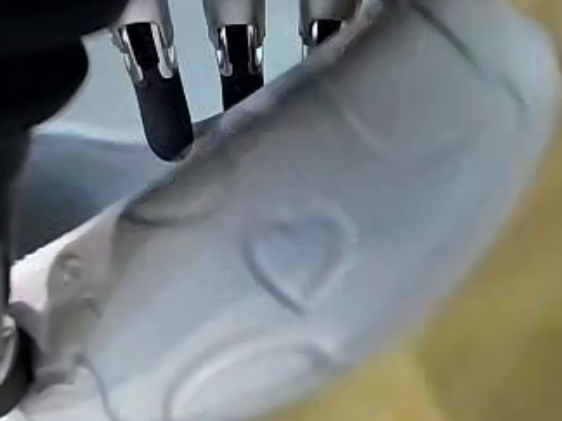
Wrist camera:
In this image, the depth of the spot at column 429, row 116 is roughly 9.0 cm.
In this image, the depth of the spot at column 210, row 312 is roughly 9.1 cm.
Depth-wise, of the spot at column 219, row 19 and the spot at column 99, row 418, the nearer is the spot at column 99, row 418.
